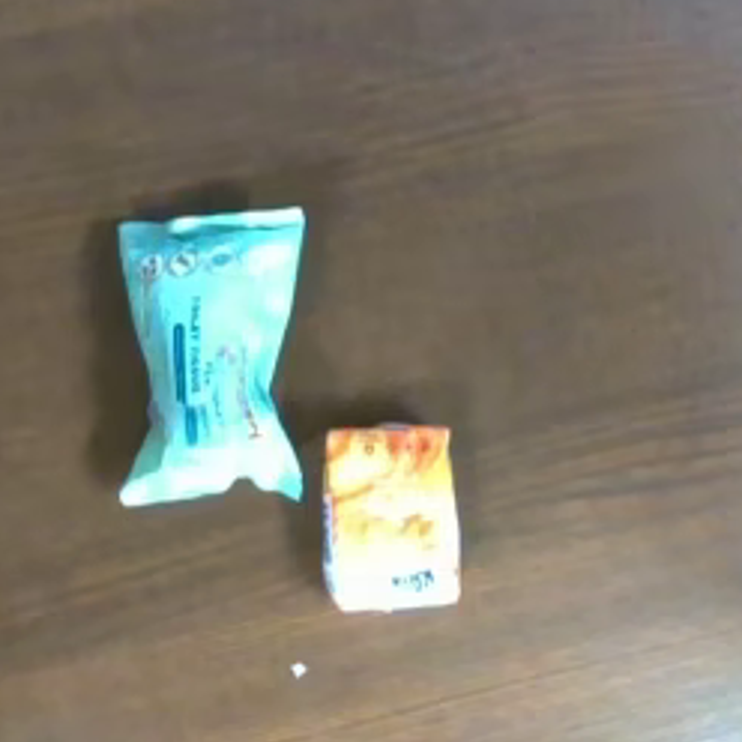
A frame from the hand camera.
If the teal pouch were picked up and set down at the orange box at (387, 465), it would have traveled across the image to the right.
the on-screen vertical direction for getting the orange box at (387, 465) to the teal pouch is up
